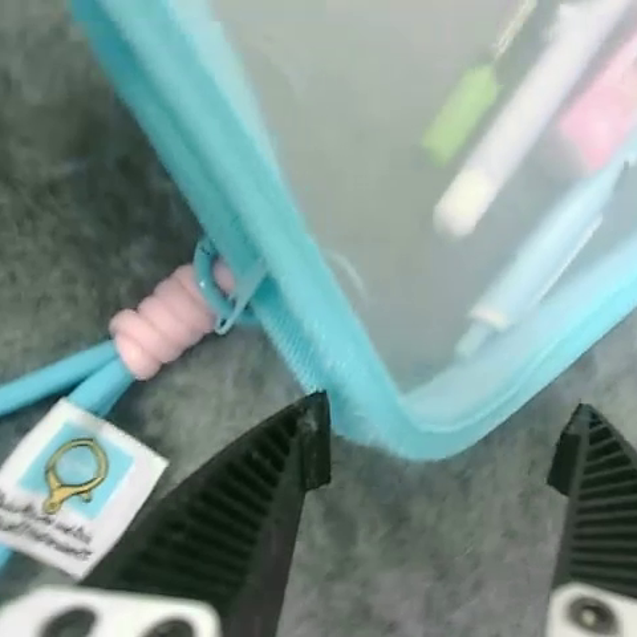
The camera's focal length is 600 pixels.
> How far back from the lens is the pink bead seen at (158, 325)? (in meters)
approximately 0.138 meters
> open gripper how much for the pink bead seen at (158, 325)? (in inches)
approximately 0.6 inches
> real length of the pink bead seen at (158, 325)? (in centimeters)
approximately 2.3 centimeters
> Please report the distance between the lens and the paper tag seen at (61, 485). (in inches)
approximately 5.2 inches
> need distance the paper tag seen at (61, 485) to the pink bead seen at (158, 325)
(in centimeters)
approximately 4.0 centimeters
